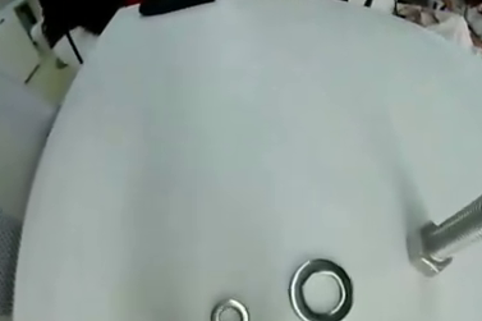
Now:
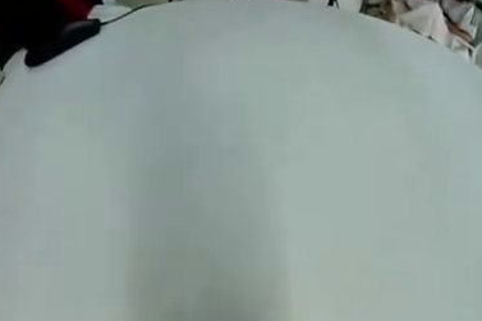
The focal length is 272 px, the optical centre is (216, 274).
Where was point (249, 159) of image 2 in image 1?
[393, 105]
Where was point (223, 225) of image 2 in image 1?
[393, 140]
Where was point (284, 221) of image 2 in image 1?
[426, 148]
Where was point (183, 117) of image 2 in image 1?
[336, 68]
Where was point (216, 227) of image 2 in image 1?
[389, 140]
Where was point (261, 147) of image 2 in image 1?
[397, 101]
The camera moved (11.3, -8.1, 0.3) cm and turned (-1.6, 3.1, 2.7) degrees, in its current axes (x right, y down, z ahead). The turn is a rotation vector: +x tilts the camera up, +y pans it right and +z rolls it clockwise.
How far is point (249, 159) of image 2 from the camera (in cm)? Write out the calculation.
Match in image 1: (393, 105)
Lens distortion: too large to triangulate
Depth by eye ≈ 16.2 cm
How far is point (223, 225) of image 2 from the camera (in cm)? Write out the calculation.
Match in image 1: (393, 140)
Lens distortion: too large to triangulate
Depth by eye ≈ 15.2 cm
